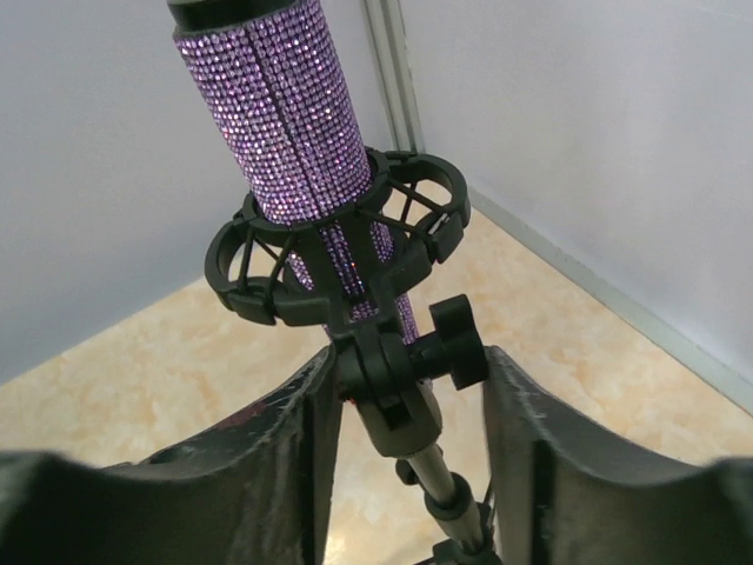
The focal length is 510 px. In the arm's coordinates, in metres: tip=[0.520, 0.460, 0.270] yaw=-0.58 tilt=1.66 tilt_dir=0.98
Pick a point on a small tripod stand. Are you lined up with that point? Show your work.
Small tripod stand: at (387, 367)
Going straight down, the gripper lands at: (413, 356)
Offset right in the picture ≈ -0.004 m
Offset up in the picture ≈ -0.017 m
Picture right, in the arm's axes = (cos(yaw), sin(yaw)) = (cos(-0.58), sin(-0.58)) = (0.836, -0.548)
Picture up, in the arm's axes = (-sin(yaw), cos(yaw)) = (0.548, 0.836)
Move = offset right × picture right + offset up × picture up = -0.004 × (0.836, -0.548) + (-0.017) × (0.548, 0.836) = (-0.013, -0.012) m
New position = tip + move = (0.520, 0.460) + (-0.013, -0.012) = (0.507, 0.448) m
Length of the move = √((-0.013)² + (-0.012)²) = 0.018 m
Lined up (within 0.02 m)? 0.018 < 0.02, so yes
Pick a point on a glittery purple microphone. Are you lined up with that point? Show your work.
Glittery purple microphone: at (255, 46)
Going straight down, the gripper lands at: (413, 356)
Offset right in the picture ≈ -0.029 m
Offset up in the picture ≈ 0.039 m
Picture right, in the arm's axes = (cos(yaw), sin(yaw)) = (cos(-0.58), sin(-0.58)) = (0.836, -0.548)
Picture up, in the arm's axes = (-sin(yaw), cos(yaw)) = (0.548, 0.836)
Move = offset right × picture right + offset up × picture up = -0.029 × (0.836, -0.548) + 0.039 × (0.548, 0.836) = (-0.003, 0.048) m
New position = tip + move = (0.520, 0.460) + (-0.003, 0.048) = (0.517, 0.508) m
Length of the move = √((-0.003)² + 0.048²) = 0.048 m
Lined up (within 0.02 m)? 0.048 ≥ 0.02, so no
